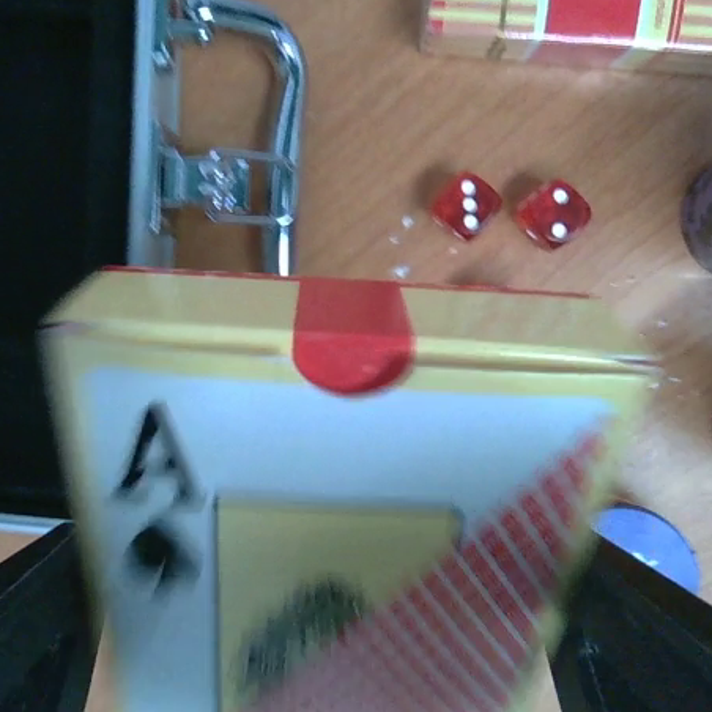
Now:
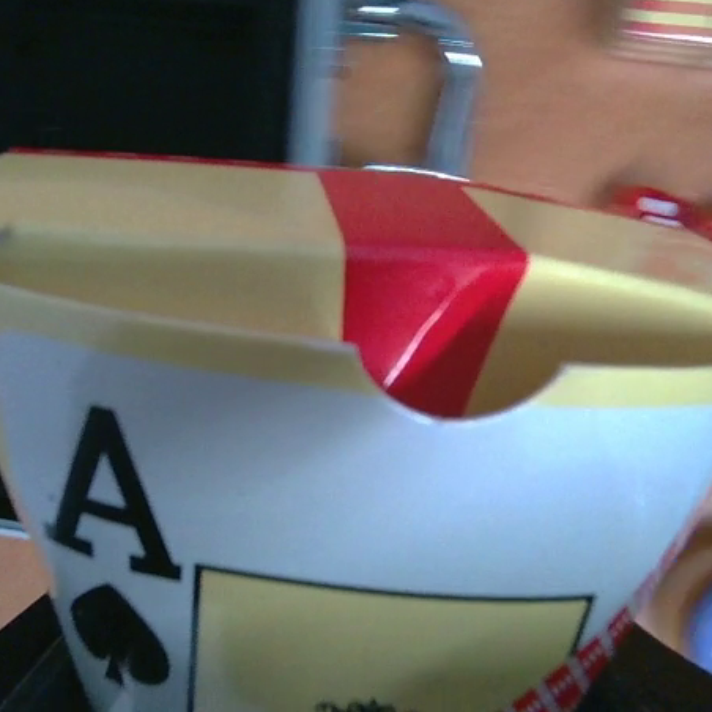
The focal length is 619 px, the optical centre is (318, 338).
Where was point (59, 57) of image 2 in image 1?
out of view
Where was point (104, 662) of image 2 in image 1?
on the gripper
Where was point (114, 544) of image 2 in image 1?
moved
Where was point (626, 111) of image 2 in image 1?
[441, 100]
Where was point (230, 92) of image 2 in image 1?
[80, 95]
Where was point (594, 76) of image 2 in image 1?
[410, 70]
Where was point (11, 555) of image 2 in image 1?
out of view
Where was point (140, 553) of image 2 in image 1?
on the gripper
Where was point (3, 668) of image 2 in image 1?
on the gripper
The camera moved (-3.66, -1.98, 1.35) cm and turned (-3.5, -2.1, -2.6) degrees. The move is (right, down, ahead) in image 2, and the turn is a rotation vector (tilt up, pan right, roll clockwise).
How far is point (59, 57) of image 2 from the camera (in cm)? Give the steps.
In image 1: out of view, so can't triangulate
Estimated depth ≈ 16.8 cm
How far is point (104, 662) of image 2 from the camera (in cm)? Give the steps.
In image 1: it moves with the camera, so can't triangulate
Estimated depth ≈ 5.9 cm
